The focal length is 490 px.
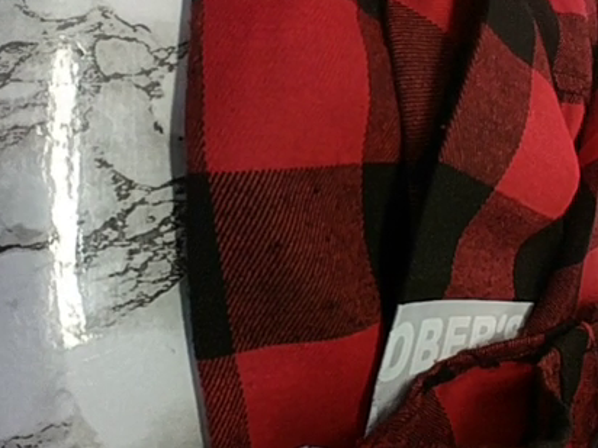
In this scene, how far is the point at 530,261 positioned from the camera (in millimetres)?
151

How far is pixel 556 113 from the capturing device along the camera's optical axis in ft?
0.391

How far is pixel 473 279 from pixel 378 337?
0.127ft

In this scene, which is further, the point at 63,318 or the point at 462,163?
the point at 462,163

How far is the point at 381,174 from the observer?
0.375ft

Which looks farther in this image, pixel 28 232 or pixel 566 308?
pixel 566 308

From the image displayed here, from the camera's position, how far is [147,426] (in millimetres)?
97

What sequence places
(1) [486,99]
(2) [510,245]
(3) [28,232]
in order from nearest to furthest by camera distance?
(3) [28,232]
(1) [486,99]
(2) [510,245]

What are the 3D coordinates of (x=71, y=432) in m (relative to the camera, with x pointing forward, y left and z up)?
(0.088, 0.048, -0.042)

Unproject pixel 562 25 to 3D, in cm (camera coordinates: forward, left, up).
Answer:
(14.1, -8.8, 6.9)

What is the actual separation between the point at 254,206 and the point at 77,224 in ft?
0.117

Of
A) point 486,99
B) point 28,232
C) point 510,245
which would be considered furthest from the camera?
point 510,245

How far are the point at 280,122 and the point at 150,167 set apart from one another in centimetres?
2.9

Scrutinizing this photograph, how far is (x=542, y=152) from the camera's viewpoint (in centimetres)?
11.7

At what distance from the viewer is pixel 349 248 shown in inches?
4.26

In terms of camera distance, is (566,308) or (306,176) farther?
(566,308)

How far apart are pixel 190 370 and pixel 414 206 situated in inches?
2.52

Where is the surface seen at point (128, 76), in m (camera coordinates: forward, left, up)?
(0.095, 0.036, 0.030)

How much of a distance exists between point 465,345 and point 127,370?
9.6 cm

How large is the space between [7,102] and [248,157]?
0.162 ft

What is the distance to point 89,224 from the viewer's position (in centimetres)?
9.1

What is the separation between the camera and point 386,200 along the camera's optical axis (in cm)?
11.7

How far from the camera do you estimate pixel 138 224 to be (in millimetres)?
97
